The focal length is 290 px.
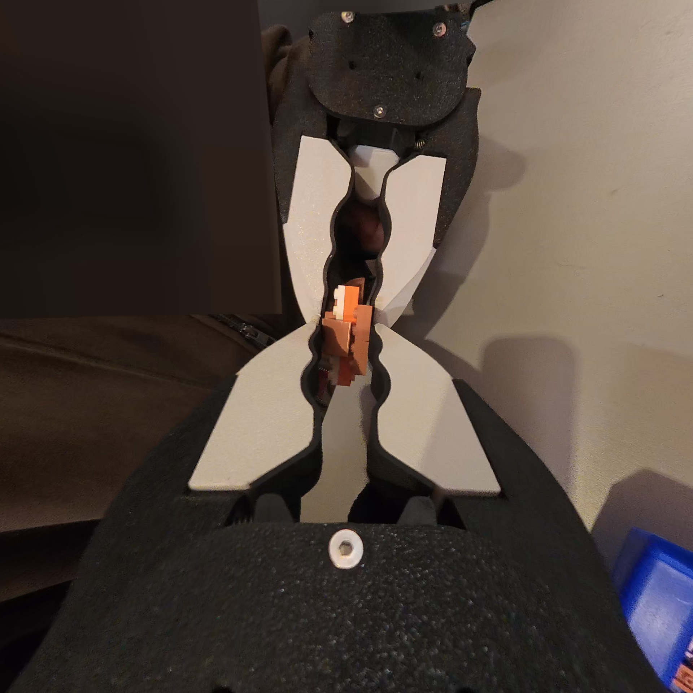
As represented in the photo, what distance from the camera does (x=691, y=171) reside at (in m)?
0.163

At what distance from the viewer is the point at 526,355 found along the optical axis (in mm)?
180

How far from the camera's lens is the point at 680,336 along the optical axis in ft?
0.480

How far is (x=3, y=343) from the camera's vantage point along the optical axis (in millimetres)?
136

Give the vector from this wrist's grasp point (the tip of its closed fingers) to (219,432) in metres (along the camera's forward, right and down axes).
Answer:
(-0.070, -0.032, 0.031)

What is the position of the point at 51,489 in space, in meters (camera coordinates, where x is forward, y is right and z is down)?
(0.142, -0.144, 0.070)

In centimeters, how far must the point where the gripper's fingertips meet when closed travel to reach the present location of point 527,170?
19.3

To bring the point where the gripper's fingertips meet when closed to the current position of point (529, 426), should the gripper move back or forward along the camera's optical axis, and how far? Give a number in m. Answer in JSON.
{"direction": "forward", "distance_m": 0.024}

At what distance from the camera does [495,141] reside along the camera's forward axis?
23.6 centimetres

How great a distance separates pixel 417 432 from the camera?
76mm

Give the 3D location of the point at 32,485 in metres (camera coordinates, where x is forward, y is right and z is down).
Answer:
(0.138, -0.149, 0.066)

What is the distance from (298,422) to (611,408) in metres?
0.169

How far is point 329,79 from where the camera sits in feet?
0.430

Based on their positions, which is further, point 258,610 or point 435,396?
point 435,396

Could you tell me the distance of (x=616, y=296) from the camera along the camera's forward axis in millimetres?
165

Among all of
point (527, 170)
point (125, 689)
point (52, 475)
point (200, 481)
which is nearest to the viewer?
point (125, 689)

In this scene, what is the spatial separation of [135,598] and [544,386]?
0.640ft

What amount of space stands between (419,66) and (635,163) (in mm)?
154

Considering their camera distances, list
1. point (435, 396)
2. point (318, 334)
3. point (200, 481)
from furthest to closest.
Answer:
point (318, 334), point (435, 396), point (200, 481)

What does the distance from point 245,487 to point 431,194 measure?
5.55 inches

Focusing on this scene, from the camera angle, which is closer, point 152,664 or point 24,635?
point 152,664

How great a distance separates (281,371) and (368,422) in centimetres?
14.2

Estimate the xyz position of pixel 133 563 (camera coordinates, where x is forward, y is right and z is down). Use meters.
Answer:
(0.051, -0.037, 0.038)

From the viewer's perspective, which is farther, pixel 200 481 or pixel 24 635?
pixel 24 635

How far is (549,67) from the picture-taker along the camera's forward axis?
0.229 meters

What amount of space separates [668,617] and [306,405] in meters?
0.133

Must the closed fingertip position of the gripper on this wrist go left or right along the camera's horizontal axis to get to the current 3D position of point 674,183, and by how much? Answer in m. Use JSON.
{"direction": "right", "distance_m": 0.188}
